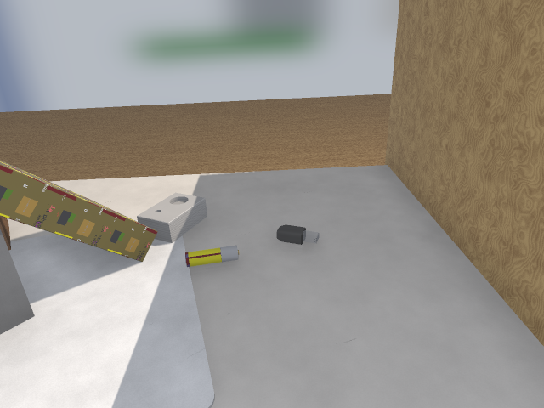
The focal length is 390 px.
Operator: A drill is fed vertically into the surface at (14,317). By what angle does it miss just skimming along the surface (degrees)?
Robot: 0
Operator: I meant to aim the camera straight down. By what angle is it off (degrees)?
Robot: 64
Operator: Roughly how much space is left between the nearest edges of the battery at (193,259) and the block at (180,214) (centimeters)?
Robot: 4.4
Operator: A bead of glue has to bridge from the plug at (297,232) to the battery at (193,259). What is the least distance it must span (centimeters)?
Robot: 4.9
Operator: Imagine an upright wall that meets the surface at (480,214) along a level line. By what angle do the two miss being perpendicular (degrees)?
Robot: 90
